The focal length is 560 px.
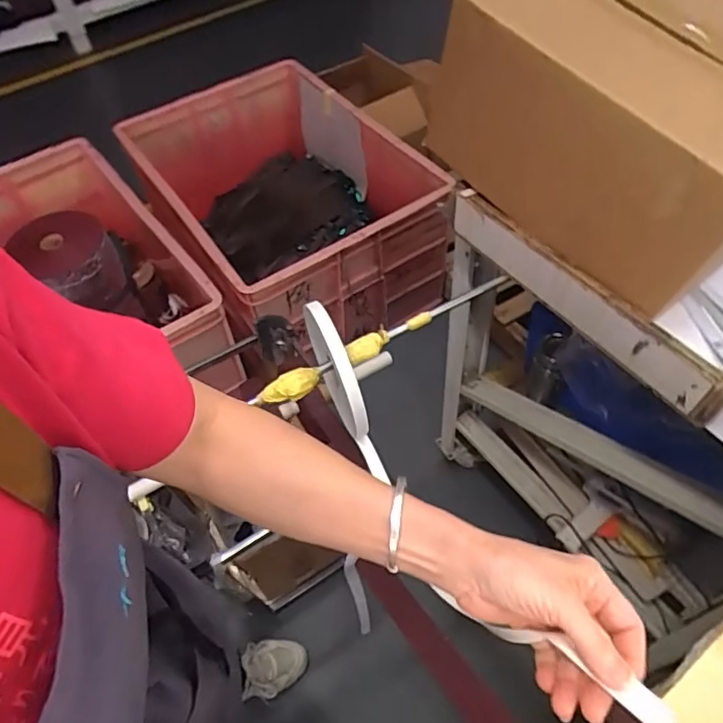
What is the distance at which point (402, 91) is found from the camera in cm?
174.6

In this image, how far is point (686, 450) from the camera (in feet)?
2.88

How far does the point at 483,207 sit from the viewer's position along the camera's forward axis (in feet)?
2.25

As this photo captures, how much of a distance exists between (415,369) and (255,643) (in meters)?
0.79

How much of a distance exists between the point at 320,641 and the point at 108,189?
4.440ft

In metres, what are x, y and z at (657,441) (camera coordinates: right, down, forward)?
(0.480, 0.130, 0.902)

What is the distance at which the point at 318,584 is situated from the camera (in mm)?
1247

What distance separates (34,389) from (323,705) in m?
1.13

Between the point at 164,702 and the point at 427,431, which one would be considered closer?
the point at 164,702

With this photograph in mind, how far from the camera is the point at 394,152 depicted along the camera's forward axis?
159.1 centimetres

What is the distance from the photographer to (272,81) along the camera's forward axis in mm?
1755

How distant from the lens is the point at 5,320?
24.2 cm

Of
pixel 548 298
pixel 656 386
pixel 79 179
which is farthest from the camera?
pixel 79 179

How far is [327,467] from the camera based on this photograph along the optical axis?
0.36 m

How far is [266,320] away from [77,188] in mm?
986

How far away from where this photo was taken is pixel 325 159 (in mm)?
1867

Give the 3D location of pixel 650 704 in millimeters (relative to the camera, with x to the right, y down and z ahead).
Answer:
(153, 181, 294)

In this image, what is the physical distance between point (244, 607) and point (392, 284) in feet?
2.92

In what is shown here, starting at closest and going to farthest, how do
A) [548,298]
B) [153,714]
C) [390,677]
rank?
[153,714]
[548,298]
[390,677]

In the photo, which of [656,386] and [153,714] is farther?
[656,386]

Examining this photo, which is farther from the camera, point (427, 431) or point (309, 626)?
point (427, 431)

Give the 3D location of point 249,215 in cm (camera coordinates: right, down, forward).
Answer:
(-36.4, -47.3, 181.0)

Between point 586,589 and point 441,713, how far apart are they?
3.059ft
